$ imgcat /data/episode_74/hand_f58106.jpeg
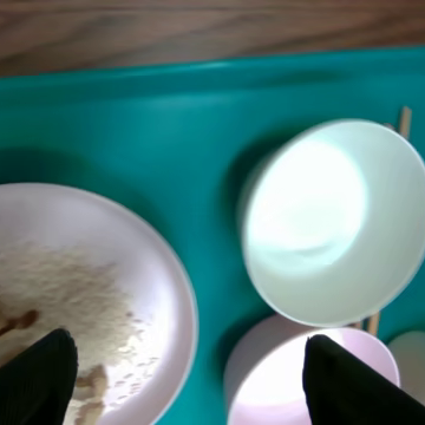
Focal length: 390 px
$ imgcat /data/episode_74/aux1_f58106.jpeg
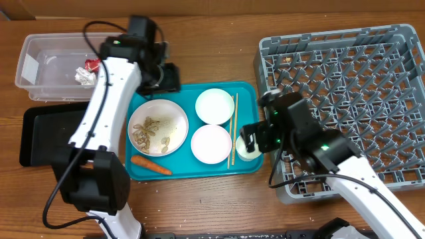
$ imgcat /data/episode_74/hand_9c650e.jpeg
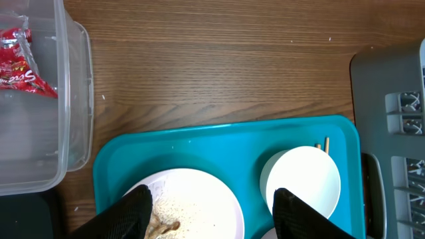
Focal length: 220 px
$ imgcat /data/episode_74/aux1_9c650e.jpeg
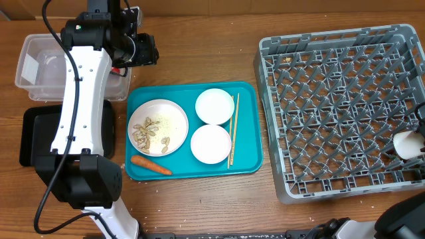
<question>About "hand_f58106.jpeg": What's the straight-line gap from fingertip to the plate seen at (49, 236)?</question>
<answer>The gap is 147 millimeters.</answer>
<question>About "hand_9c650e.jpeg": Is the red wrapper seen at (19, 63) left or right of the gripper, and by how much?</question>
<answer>About 204 millimeters left, I think.</answer>
